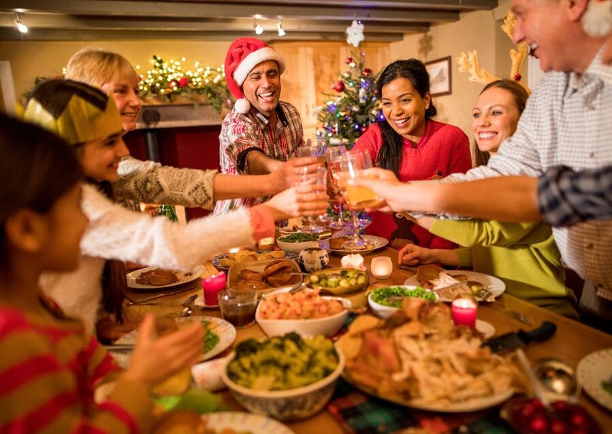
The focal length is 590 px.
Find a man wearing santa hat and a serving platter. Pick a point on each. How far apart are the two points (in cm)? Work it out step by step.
Man wearing santa hat: pixel (258, 119), depth ≈ 271.6 cm
Serving platter: pixel (442, 405), depth ≈ 108.0 cm
Difference in the image plane ≈ 92.8 cm
Depth difference = 271.6 − 108.0 = 163.6 cm
Total distance = √(difference in the image plane² + depth difference²) = √(92.8² + 163.6²) = 188.1 cm
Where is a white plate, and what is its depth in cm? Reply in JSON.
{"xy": [214, 326], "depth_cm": 146.9}
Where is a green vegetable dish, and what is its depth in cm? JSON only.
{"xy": [282, 362], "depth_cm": 115.1}
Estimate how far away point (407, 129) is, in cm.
273.6
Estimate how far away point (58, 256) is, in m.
1.027
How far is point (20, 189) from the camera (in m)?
0.944
